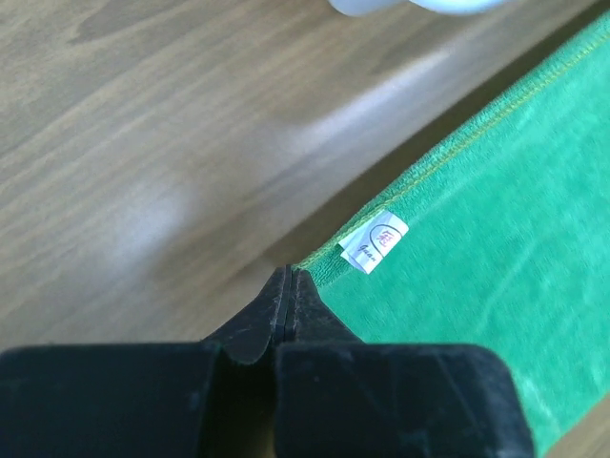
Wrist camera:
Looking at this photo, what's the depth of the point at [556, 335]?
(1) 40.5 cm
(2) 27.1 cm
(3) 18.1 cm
2
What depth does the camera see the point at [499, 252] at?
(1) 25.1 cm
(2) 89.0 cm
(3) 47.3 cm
1
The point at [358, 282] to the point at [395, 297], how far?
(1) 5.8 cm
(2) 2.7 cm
2
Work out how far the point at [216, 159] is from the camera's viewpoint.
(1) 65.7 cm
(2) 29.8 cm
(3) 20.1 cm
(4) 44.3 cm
3
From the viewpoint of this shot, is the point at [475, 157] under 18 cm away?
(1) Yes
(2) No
2
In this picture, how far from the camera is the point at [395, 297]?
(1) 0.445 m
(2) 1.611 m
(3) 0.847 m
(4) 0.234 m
4
